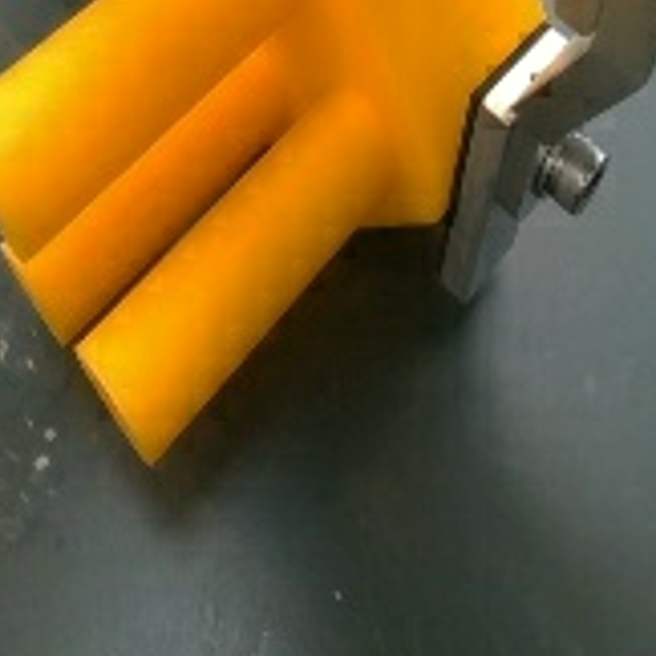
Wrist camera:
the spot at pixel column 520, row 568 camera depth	0.121 m
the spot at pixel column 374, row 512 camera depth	0.124 m
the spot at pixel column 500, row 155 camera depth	0.107 m
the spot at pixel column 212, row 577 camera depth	0.118 m
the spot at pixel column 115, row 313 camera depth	0.105 m
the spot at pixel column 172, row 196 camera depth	0.116 m
